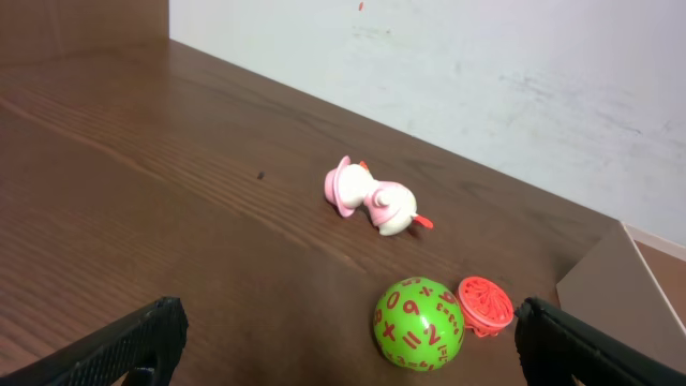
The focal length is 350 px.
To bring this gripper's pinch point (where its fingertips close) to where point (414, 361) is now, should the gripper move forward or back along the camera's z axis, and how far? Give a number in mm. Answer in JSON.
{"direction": "forward", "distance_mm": 140}

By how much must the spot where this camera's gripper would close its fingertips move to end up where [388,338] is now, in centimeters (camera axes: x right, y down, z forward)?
(3.1, 6.7, 14.6)

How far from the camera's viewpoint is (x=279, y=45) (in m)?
0.611

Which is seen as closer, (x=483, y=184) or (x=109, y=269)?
(x=109, y=269)

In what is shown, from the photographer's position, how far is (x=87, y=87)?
1.490ft

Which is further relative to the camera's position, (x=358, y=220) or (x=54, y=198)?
(x=358, y=220)

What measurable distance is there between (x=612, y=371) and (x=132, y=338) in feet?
0.314

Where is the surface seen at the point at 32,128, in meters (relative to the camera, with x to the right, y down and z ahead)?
(-0.330, -0.069, 0.363)

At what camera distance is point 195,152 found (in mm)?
406

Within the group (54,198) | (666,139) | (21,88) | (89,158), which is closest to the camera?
(54,198)

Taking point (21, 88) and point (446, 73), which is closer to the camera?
point (21, 88)

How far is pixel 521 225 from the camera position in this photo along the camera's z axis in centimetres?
47.8

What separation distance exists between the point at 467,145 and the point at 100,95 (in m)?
0.550

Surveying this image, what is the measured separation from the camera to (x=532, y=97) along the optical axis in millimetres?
527

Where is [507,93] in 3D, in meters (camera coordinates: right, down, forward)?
(0.251, -0.154, 0.536)

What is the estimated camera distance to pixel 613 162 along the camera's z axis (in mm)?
538

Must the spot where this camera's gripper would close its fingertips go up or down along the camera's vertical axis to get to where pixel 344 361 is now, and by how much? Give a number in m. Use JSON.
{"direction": "down", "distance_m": 0.091}

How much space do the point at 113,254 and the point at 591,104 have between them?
621 millimetres

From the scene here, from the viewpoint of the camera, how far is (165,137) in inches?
16.30

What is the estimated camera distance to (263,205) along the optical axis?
367 mm

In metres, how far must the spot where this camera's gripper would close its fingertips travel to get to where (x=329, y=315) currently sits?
0.200

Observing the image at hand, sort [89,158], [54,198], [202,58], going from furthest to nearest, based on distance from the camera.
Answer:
1. [202,58]
2. [89,158]
3. [54,198]

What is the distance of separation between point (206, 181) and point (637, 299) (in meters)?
0.406

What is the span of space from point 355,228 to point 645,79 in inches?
18.04

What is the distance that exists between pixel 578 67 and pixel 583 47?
0.026 meters

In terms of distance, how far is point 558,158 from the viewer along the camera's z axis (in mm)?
560

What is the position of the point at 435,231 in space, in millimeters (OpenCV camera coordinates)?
(107, 45, 414)
